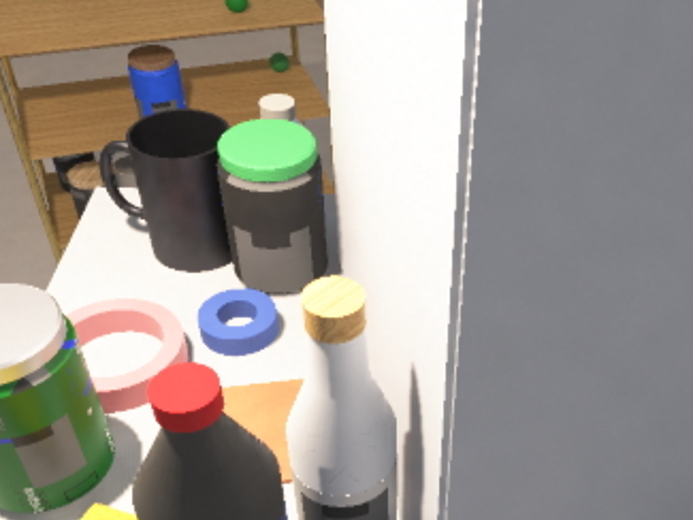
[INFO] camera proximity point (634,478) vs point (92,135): point (634,478)
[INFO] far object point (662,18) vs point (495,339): point (495,339)
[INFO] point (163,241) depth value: 795 mm
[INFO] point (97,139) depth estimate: 1700 mm
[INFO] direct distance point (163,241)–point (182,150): 88 mm
